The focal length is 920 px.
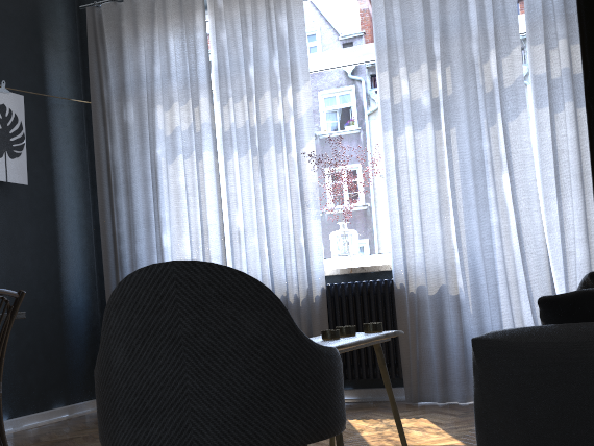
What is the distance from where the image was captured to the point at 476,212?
5292 millimetres

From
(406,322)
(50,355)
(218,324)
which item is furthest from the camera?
(50,355)

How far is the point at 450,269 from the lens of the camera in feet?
17.4

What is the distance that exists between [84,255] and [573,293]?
4.79 m

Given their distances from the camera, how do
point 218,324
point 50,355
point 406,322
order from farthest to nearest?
point 50,355 → point 406,322 → point 218,324

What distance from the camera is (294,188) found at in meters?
5.71

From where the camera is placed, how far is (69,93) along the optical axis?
21.3ft

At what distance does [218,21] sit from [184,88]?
0.49 metres

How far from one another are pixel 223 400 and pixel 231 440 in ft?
0.30

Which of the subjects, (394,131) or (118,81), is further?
(118,81)

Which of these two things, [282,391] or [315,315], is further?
[315,315]

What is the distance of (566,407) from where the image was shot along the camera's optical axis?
1919 millimetres

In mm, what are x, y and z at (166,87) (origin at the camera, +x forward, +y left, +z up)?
(6134, 862, 894)

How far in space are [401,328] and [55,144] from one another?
2.66 m

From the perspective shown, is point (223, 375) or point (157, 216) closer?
point (223, 375)

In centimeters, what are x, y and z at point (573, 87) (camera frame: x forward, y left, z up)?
(509, -151, 74)

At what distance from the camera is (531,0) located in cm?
523

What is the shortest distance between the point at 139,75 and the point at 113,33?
349mm

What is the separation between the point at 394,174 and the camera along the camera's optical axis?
550 cm

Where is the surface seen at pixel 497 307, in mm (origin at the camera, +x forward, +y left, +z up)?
(5167, -1123, -476)

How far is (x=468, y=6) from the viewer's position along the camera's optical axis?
211 inches

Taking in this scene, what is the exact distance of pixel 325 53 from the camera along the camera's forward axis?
6.10 metres

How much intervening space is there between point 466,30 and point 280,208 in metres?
1.52
